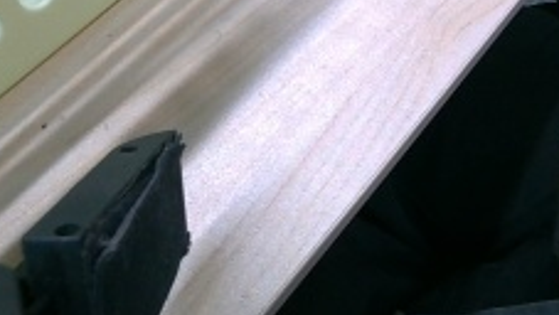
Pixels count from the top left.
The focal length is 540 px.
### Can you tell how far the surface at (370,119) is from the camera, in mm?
Estimated at 132 mm.

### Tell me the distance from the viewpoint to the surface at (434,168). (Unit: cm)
26.8 cm from the camera.

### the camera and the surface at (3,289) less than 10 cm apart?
Yes.

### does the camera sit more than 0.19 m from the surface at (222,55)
No.

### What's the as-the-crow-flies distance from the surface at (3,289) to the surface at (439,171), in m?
Looks like 0.231 m.

